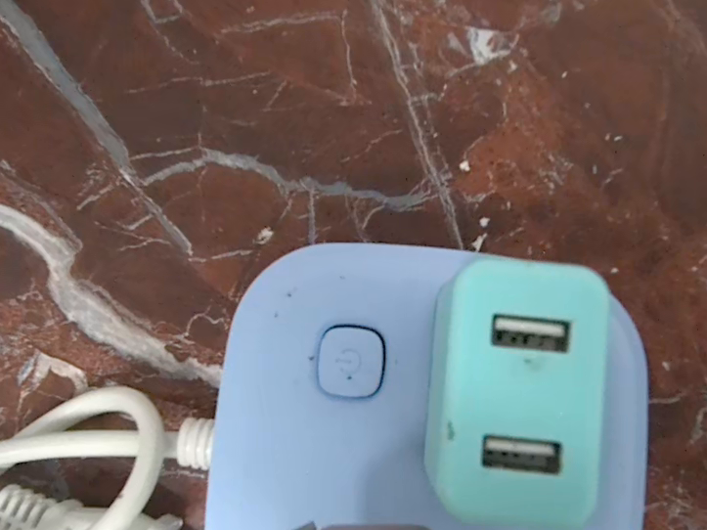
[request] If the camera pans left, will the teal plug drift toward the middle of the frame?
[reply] no
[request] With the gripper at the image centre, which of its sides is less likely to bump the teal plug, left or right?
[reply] left
